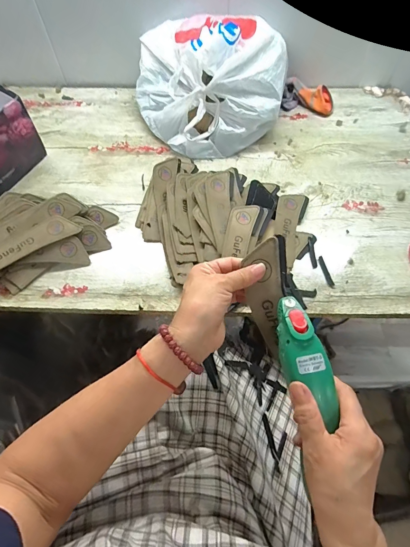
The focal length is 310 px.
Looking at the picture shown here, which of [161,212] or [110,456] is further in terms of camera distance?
[161,212]

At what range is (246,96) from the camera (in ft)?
1.968

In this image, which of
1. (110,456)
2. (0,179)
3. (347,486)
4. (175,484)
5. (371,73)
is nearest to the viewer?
(347,486)

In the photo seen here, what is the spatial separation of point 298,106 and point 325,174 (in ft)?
0.797

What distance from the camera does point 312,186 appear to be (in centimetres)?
60.2

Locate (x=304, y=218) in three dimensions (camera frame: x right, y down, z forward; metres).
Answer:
(0.182, -0.101, 0.559)

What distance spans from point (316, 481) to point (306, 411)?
53 mm

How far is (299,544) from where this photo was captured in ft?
1.229

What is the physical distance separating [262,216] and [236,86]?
0.269 m

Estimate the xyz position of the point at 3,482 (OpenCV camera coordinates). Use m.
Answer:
(-0.166, 0.172, 0.252)

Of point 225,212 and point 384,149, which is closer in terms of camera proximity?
point 225,212

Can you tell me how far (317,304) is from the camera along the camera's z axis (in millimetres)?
469

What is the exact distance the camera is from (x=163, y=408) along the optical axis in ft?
1.312

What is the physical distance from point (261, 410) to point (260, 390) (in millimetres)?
28

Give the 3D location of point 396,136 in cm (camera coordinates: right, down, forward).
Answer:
(42.8, -30.6, 68.3)

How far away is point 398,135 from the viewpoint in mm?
685

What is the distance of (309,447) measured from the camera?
10.24 inches

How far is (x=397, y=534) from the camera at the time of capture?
0.622 meters

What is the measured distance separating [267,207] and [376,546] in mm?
438

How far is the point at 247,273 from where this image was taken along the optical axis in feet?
1.063

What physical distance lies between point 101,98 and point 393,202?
72.0 centimetres

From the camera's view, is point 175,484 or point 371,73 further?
point 371,73

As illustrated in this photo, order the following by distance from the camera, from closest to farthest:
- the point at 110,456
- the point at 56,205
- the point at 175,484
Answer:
the point at 110,456
the point at 175,484
the point at 56,205
